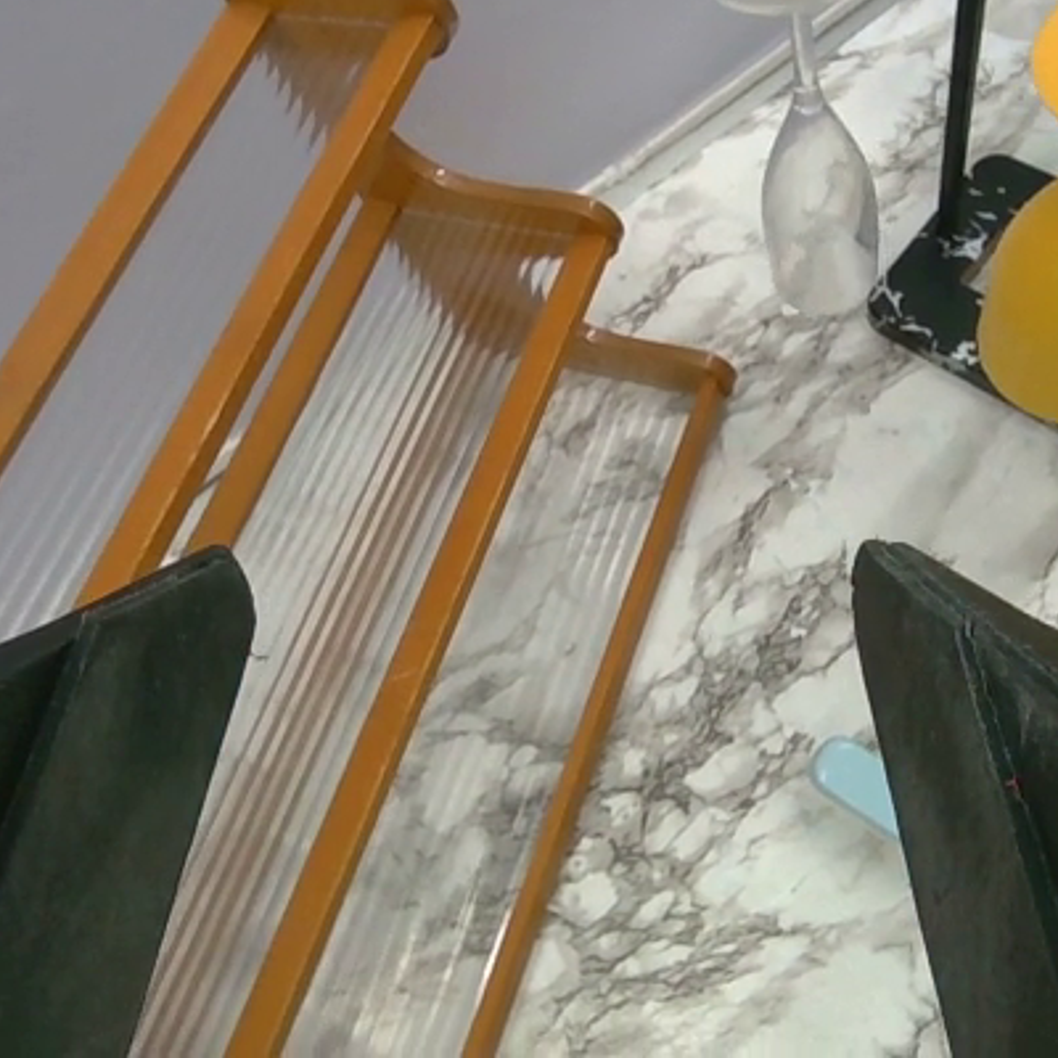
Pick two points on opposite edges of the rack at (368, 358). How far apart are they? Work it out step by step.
True size ~ 33.1 cm
Opposite edges: (9, 349), (613, 715)
Apparent size = sqrt((613 - 9)**2 + (715 - 349)**2) = 706 px
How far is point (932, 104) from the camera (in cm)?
69.4
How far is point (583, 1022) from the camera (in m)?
0.502
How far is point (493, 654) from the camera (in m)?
0.597
